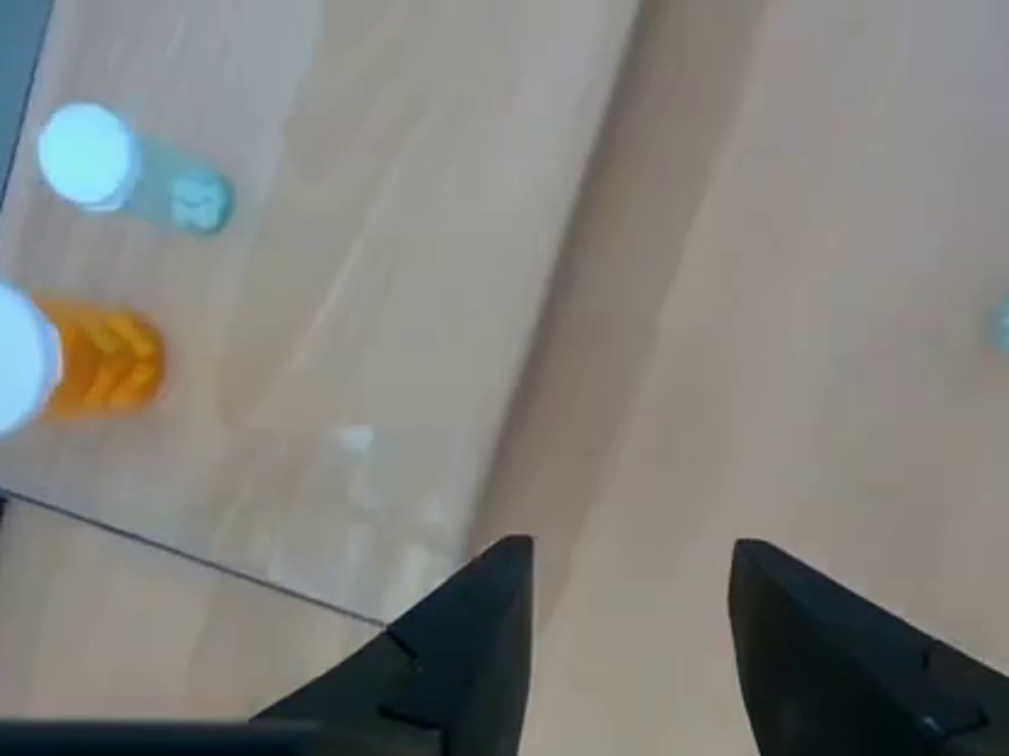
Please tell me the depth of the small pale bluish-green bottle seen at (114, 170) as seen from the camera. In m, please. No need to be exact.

0.22 metres

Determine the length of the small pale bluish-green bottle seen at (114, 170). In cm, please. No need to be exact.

6 centimetres

